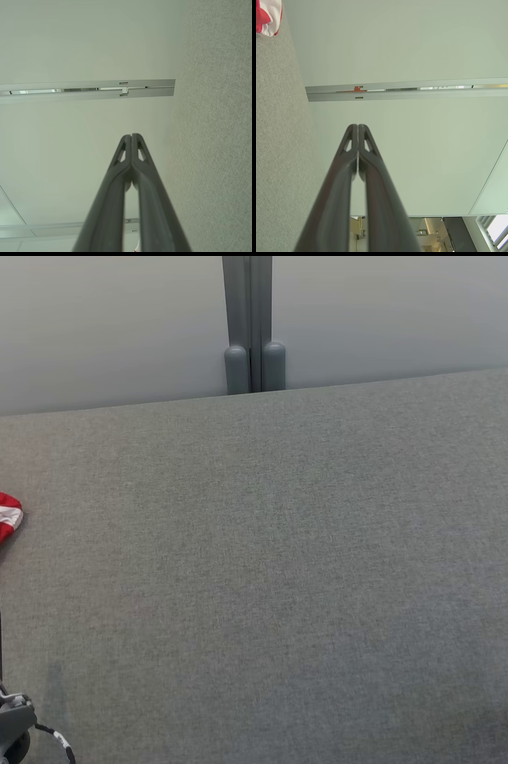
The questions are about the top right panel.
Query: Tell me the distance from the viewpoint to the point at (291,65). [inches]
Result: about 11.6 in
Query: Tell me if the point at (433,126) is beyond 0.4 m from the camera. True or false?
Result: true
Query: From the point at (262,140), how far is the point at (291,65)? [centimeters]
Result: about 16.1 cm
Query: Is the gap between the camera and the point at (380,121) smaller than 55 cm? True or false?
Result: false
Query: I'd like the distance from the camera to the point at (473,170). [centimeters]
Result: about 101.2 cm
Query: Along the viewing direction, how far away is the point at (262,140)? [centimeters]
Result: about 20.7 cm
